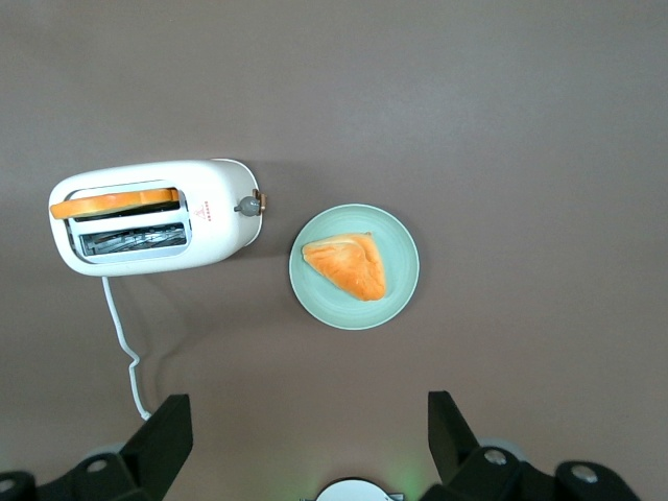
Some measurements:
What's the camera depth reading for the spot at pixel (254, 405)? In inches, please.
27.1 in
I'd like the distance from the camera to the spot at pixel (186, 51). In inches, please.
22.9 in
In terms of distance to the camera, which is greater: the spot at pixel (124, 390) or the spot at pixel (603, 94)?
the spot at pixel (124, 390)
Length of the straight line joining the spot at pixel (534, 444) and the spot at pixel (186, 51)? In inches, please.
33.6 in
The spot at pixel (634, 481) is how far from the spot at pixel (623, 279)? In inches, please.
14.9 in
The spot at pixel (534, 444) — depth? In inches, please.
27.4 in
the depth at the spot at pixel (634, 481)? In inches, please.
27.9 in
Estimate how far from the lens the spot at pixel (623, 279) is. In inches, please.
25.1 in
